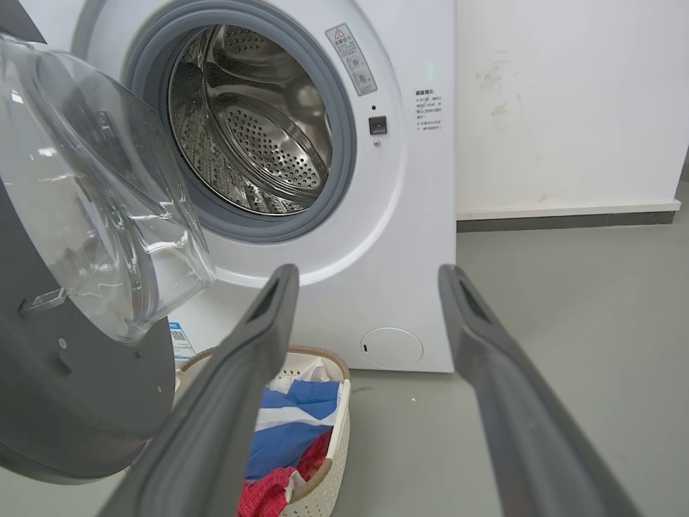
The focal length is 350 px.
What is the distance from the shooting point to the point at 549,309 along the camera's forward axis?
0.788 meters

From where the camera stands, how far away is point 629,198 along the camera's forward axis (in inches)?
38.33

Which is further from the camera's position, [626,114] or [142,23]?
[626,114]

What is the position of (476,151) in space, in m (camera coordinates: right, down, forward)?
(0.380, -0.310, 1.000)

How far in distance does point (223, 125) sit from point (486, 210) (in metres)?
0.788

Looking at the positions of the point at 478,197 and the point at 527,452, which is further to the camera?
the point at 478,197

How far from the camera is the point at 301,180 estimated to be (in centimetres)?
92.6

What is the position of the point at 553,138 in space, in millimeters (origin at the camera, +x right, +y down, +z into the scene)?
(574, -331, 937)

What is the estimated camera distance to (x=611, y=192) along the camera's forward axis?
97.6 centimetres

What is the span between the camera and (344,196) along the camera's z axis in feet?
1.713

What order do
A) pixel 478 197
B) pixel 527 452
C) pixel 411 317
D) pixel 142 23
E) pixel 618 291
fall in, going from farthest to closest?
pixel 478 197 → pixel 618 291 → pixel 411 317 → pixel 142 23 → pixel 527 452

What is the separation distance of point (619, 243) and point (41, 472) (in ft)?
4.013

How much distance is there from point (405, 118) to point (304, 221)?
0.709 feet

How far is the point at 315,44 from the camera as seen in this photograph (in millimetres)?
421

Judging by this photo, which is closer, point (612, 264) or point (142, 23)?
point (142, 23)

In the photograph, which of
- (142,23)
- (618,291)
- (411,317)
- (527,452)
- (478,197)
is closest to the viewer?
(527,452)

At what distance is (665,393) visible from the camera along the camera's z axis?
1.868 feet

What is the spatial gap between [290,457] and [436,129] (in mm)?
487

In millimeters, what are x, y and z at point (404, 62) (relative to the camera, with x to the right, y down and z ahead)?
(67, -222, 393)

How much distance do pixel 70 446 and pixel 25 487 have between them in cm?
63.9

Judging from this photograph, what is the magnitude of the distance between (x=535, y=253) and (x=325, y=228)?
28.12 inches

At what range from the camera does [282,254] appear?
1.956 feet

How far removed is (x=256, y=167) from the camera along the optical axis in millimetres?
929
